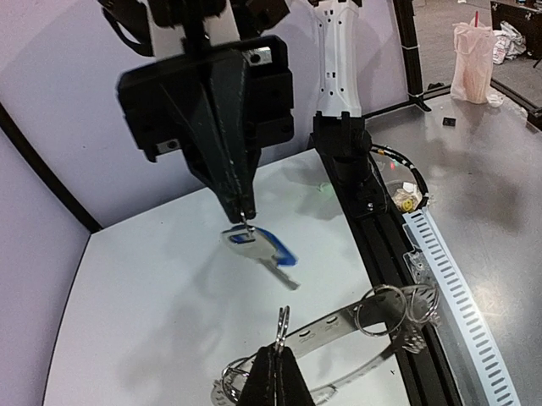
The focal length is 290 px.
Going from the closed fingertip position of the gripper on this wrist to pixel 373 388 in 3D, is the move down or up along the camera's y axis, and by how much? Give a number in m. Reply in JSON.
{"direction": "down", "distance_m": 0.166}

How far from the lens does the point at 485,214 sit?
37.0 centimetres

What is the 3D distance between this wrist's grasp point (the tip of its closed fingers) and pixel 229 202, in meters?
0.060

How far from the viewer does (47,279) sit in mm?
588

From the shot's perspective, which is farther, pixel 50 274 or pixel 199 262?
pixel 50 274

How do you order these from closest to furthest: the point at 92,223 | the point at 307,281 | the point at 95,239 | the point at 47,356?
the point at 307,281
the point at 47,356
the point at 95,239
the point at 92,223

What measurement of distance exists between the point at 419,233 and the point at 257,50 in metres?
0.373

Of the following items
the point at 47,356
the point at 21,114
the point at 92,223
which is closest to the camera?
the point at 47,356

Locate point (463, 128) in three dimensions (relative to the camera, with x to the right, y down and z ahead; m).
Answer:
(0.425, -0.162, 0.512)

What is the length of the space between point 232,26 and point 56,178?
0.813 meters

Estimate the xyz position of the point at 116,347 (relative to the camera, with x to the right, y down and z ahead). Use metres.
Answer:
(-0.283, 0.271, 0.453)

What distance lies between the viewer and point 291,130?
0.186m

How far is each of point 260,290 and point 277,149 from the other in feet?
1.280

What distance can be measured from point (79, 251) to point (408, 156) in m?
0.901

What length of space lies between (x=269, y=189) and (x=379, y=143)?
10.16 inches

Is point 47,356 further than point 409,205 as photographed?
Yes

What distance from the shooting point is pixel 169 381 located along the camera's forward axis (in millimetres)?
375

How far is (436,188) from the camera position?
0.446 metres

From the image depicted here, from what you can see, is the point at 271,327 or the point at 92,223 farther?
the point at 92,223

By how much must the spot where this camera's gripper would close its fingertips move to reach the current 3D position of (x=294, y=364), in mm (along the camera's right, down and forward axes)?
(6, -6, -15)

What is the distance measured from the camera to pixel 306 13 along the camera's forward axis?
0.504m

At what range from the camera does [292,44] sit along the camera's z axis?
1.809ft

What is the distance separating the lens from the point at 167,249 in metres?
0.597

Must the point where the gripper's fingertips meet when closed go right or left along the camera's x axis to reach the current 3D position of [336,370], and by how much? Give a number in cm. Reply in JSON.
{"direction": "right", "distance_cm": 8.6}

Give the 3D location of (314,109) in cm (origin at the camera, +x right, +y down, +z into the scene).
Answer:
(11.5, -22.4, 66.0)

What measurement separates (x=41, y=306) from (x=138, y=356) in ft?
1.163

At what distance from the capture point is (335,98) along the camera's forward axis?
41.0 cm
